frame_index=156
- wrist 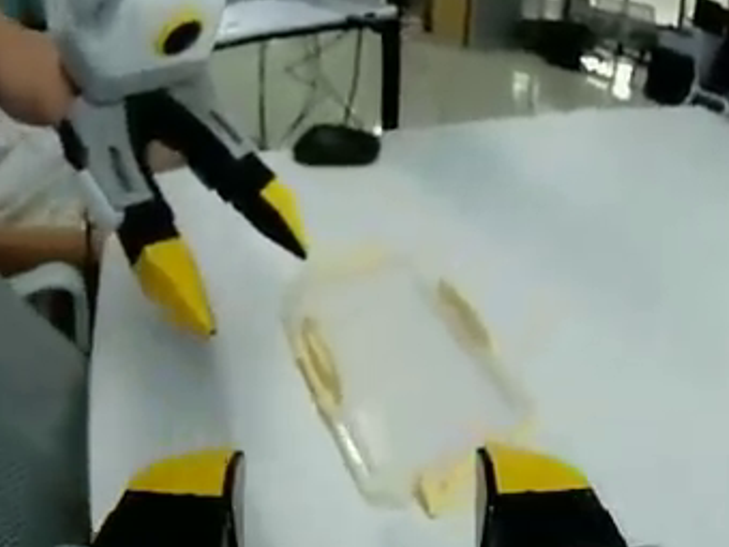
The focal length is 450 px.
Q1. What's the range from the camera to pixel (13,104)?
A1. Along the camera's viewing axis, pixel (13,104) is 7.1in out.

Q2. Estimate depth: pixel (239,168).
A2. The camera sees pixel (239,168) at a depth of 9.5in.

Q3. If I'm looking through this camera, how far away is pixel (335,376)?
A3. The estimated depth of pixel (335,376) from the camera is 10.7in.

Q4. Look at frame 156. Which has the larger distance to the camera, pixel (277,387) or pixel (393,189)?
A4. Comparing pixel (277,387) with pixel (393,189), the object at greater depth is pixel (393,189).

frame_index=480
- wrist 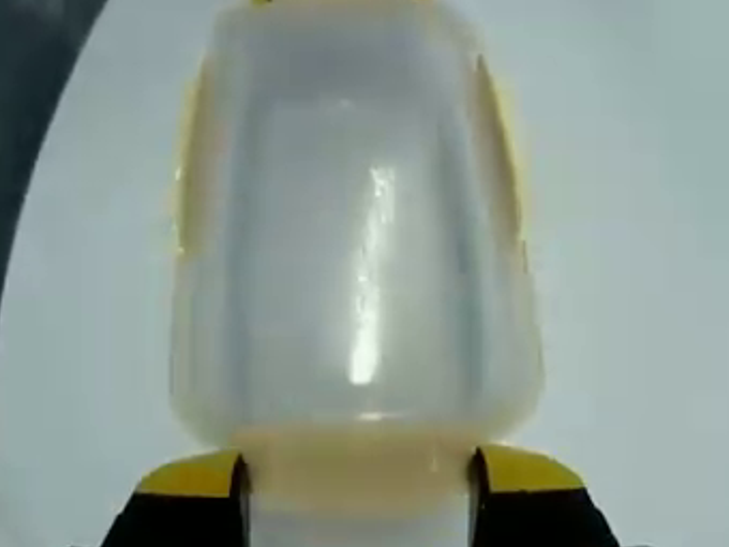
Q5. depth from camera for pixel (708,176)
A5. The camera sees pixel (708,176) at a depth of 9.0in.

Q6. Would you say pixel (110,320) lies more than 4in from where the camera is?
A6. yes

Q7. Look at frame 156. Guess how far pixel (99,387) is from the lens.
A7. In camera coordinates, pixel (99,387) has a depth of 10.0in.

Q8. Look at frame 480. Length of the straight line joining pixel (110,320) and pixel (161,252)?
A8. The vector from pixel (110,320) to pixel (161,252) has a length of 1.7in.

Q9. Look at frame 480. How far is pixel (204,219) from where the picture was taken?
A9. The photo places pixel (204,219) at a depth of 8.1in.

